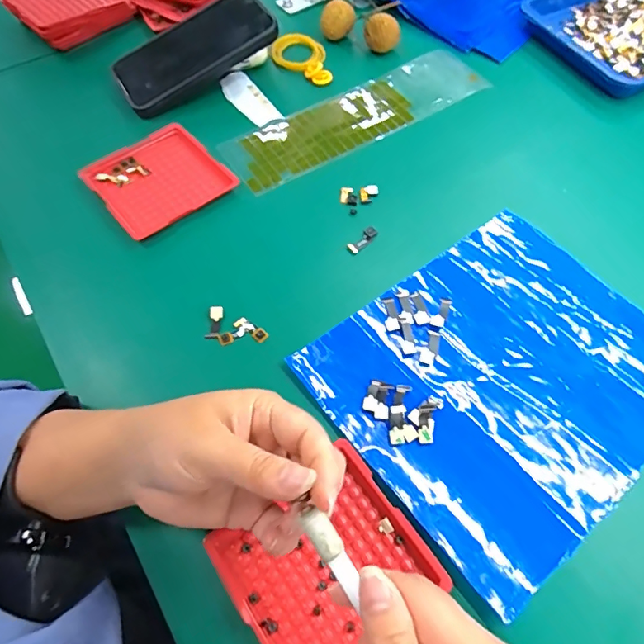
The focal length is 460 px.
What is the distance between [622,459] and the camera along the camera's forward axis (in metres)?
0.285

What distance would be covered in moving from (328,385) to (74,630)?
18.6cm

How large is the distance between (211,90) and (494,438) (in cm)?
39.9

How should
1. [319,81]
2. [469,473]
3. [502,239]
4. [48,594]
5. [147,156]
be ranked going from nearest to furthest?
[48,594] < [469,473] < [502,239] < [147,156] < [319,81]

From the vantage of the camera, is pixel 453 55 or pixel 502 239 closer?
pixel 502 239

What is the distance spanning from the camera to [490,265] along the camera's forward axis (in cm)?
36.2

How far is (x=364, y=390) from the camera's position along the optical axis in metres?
0.310

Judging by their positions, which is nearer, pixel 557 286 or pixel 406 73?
pixel 557 286

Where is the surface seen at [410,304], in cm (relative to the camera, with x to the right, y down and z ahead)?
(6.6, -1.3, 34.1)

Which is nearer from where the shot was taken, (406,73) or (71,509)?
(71,509)

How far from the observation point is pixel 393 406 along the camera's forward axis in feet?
0.989

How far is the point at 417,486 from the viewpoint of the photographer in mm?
278

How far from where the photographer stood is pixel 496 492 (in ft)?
0.920

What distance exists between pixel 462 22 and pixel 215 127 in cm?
31.0

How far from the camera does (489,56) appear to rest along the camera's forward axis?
0.490 meters

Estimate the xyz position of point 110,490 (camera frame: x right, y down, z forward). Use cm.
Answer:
(-10.7, 8.5, 23.3)

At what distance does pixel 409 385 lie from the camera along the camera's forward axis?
311mm

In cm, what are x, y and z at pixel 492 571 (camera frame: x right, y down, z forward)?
(9.4, 13.8, 25.5)

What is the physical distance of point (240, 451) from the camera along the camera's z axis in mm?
201

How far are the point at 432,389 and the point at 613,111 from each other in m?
0.385

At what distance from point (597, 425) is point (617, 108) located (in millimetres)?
363

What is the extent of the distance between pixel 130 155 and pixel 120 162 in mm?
11

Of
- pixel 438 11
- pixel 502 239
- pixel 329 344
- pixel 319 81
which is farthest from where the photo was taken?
pixel 438 11
